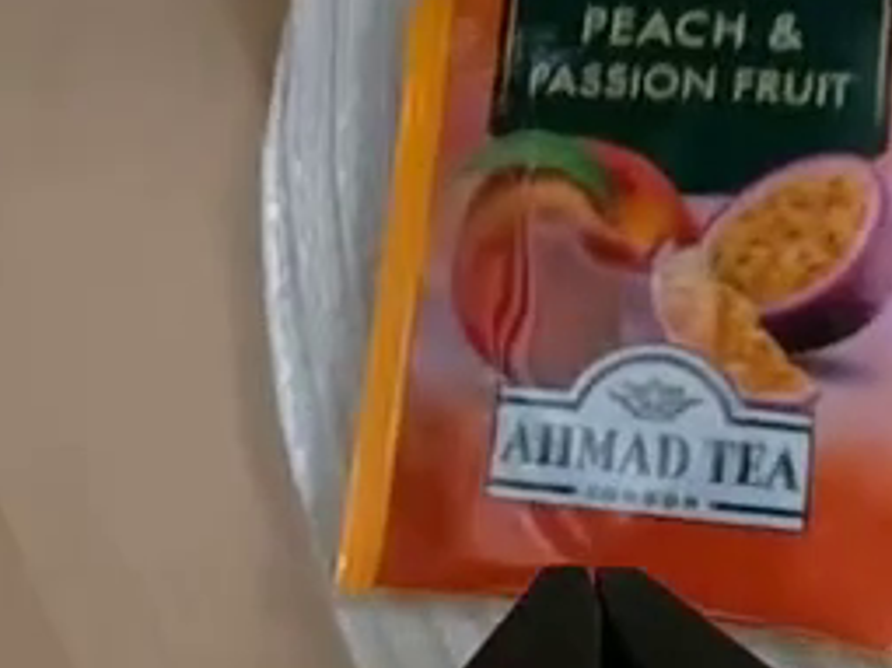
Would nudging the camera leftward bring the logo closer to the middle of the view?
no
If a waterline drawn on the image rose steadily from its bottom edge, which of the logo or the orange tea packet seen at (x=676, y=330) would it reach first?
the logo
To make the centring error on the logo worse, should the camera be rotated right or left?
left
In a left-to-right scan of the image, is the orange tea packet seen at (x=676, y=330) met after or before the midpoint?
after
